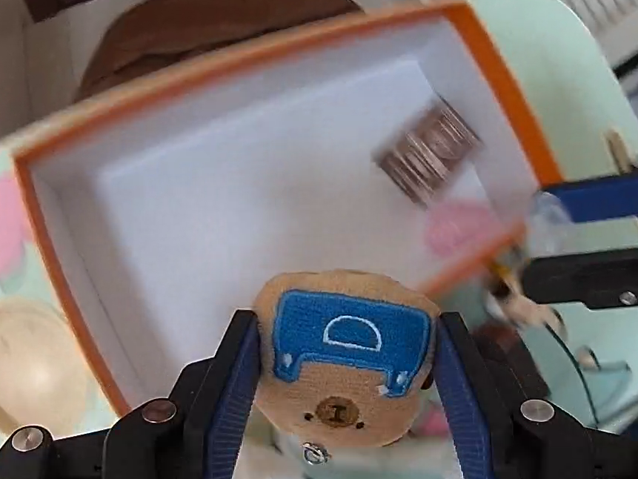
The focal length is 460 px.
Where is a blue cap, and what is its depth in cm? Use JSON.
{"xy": [347, 357], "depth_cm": 11.1}
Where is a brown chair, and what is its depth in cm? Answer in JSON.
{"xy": [228, 9], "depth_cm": 57.8}
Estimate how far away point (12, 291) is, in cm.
16.9
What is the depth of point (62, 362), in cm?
17.1
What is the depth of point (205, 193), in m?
0.191
